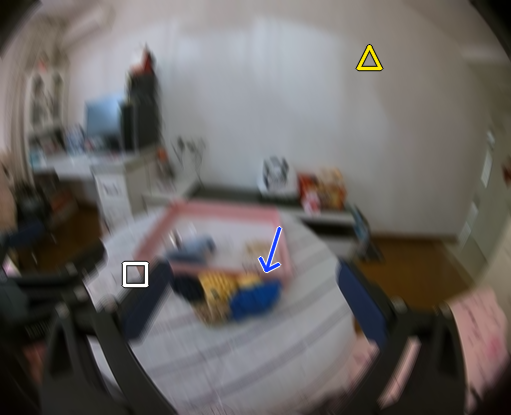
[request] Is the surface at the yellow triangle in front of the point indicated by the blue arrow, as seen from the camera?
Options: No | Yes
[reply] No
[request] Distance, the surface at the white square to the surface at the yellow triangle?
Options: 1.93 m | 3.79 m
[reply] 1.93 m
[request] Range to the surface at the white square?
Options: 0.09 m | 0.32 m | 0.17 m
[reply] 0.32 m
